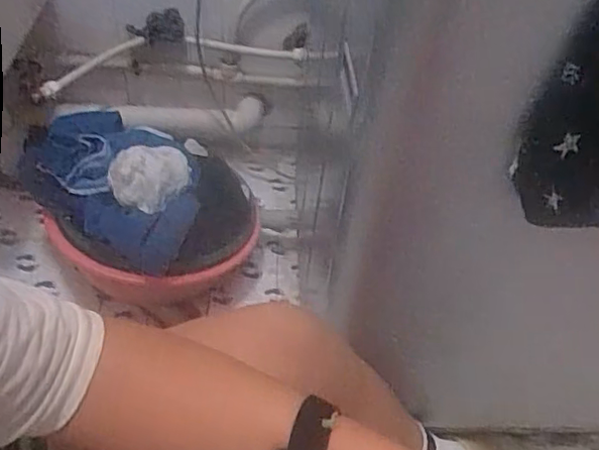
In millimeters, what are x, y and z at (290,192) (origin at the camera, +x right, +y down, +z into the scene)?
(-18, -69, 1285)

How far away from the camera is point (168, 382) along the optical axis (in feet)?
1.183

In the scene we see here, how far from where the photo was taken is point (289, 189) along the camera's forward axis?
1.284 metres

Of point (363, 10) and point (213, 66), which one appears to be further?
point (213, 66)

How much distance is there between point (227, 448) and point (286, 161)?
0.989m

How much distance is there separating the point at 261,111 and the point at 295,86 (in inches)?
4.31

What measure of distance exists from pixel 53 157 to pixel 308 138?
54.4 cm

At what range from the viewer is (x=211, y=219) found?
957mm

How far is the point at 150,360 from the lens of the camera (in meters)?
0.365

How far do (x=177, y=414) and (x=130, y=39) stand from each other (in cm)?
102.4

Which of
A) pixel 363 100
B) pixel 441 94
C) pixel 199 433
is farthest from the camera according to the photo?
pixel 363 100

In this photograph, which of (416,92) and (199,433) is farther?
(416,92)

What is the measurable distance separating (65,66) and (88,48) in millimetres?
61

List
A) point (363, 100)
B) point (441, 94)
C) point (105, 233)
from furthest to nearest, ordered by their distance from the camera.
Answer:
point (363, 100) → point (441, 94) → point (105, 233)

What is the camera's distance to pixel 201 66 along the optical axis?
4.014ft

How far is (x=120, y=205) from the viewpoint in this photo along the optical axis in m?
0.933

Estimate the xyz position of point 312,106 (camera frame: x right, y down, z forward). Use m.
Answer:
(0.026, -0.246, 1.271)

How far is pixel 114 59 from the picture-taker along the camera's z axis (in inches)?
48.08

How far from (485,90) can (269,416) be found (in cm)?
82.3

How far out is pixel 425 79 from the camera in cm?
108.6

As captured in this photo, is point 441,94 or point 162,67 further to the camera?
point 162,67

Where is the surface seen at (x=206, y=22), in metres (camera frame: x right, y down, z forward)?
(-0.189, -0.409, 1.239)

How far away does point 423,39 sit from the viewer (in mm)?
1018
